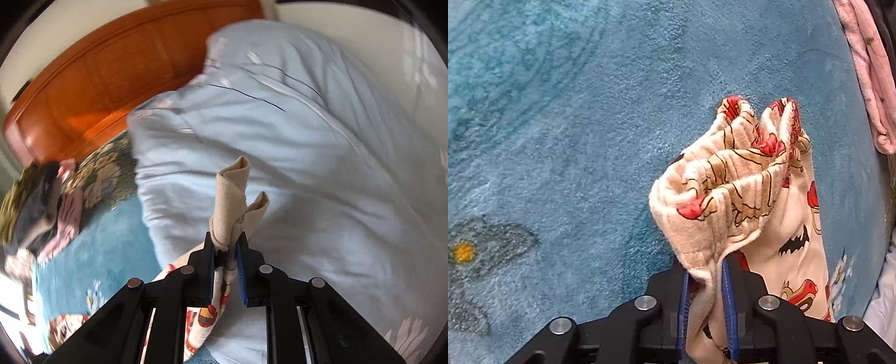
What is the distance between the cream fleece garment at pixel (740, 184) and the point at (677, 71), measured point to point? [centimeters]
A string stretched from the cream fleece garment at pixel (740, 184) to the point at (677, 71) would measure 6.3 centimetres.
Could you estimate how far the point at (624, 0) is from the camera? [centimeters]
The estimated depth of the point at (624, 0) from the camera is 10.8 centimetres.
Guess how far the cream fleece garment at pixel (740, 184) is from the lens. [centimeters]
From the lens, the cream fleece garment at pixel (740, 184) is about 11.8 centimetres away.
